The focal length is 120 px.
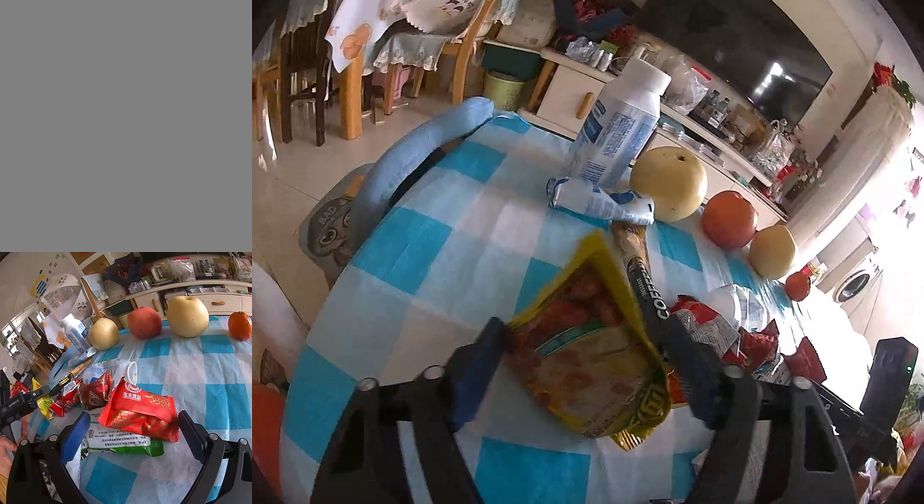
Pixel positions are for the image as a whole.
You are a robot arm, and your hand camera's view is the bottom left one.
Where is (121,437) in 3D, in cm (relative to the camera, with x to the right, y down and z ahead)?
(-0.5, 5.8, 10.6)

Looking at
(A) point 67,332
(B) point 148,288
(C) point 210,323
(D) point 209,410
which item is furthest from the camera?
(B) point 148,288

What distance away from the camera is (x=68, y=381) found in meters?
0.235

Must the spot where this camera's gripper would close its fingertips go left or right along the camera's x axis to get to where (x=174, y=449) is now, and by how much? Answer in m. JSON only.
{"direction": "right", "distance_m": 0.034}

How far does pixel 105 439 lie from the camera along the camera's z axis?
10.9 centimetres

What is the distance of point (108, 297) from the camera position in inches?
48.09

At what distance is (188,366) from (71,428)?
15.8 cm

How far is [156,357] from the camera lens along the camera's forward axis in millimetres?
193

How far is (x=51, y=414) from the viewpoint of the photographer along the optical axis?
0.209 m

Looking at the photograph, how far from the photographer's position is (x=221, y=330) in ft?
0.528

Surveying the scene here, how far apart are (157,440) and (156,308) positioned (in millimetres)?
1232

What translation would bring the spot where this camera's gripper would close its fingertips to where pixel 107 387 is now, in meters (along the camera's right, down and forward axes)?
(-0.034, -0.028, 0.023)

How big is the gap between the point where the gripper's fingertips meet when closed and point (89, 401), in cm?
7.1

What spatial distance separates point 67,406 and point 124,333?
9.62 inches

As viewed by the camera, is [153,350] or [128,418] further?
[153,350]

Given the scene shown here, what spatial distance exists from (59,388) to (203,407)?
0.248 m

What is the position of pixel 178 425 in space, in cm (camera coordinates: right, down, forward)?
(5.0, 4.5, 9.9)

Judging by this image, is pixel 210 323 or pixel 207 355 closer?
pixel 207 355

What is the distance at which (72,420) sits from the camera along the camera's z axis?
188mm

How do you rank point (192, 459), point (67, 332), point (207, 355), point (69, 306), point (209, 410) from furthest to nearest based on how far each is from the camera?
point (69, 306) → point (67, 332) → point (207, 355) → point (209, 410) → point (192, 459)

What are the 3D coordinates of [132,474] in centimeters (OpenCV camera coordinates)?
(0.4, 9.9, 9.3)

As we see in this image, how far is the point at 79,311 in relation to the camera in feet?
3.537

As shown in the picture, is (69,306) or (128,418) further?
(69,306)

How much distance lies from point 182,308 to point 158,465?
21.6 cm

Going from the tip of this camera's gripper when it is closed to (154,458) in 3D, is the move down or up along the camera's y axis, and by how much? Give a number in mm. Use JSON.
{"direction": "down", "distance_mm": 41}

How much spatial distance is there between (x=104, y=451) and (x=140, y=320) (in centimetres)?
22.9

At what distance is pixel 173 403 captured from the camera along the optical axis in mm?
117
